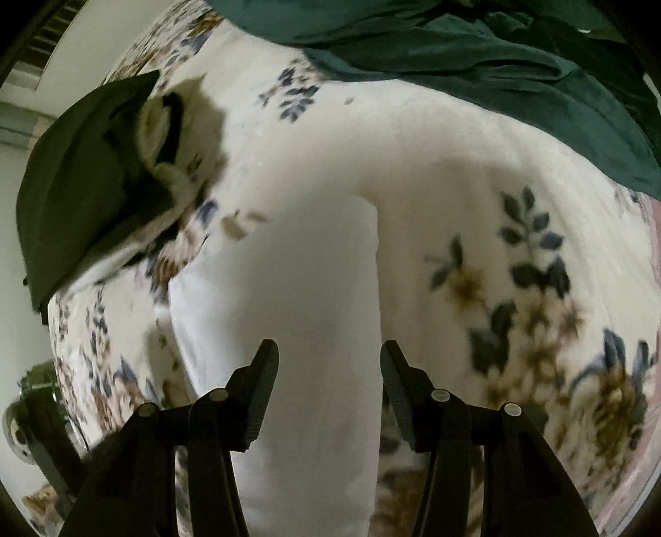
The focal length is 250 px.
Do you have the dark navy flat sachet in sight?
nope
Find the white garment and give the pixel. Answer "null" if you can't see it.
(306,298)
Give me the depth of the floral bedspread at (517,264). Answer in inches. Round it. Say it as you would aloud. Answer "null" if you can't see it.
six inches
